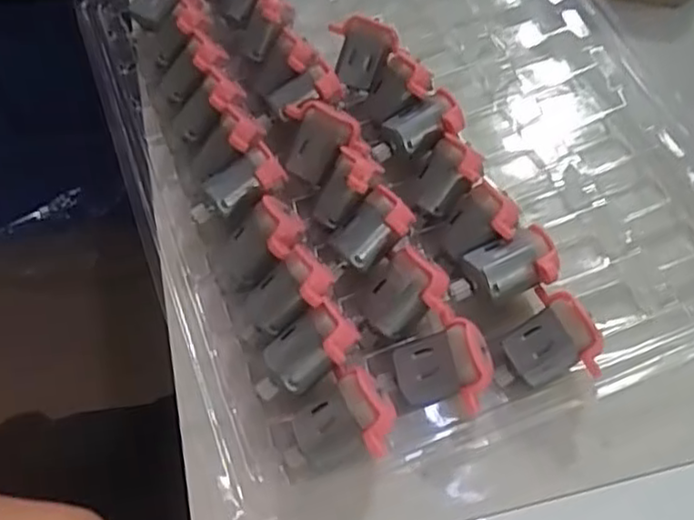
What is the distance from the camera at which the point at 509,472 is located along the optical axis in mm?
213

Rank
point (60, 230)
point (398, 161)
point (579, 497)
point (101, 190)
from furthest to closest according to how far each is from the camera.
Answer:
1. point (60, 230)
2. point (101, 190)
3. point (398, 161)
4. point (579, 497)

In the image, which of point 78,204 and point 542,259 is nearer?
point 542,259

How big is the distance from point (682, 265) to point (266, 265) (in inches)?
5.76

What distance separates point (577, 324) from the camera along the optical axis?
8.58 inches

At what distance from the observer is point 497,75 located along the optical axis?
0.984ft

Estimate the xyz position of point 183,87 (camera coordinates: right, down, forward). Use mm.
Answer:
(-65, -69, 282)

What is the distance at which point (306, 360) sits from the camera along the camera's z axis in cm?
21.3

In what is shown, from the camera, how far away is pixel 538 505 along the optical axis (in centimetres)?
21.2

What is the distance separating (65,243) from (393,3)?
3.209ft

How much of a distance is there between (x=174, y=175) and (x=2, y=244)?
3.342ft

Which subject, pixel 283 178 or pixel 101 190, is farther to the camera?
pixel 101 190

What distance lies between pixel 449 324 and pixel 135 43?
19.3 cm

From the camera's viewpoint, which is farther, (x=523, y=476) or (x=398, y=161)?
(x=398, y=161)

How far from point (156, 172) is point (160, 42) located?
6.5cm

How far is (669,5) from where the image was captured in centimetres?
32.8

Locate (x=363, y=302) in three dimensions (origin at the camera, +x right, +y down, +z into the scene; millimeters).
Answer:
(5, 14, 233)

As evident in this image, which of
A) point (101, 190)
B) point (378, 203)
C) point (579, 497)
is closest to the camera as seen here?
point (579, 497)

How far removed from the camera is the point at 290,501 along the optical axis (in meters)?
0.208

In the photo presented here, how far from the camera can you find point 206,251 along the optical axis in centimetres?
25.2

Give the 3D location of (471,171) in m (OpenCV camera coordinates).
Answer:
(0.043, -0.031, 0.244)

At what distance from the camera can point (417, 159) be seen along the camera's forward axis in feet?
0.858

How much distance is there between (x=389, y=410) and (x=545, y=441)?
0.050 metres
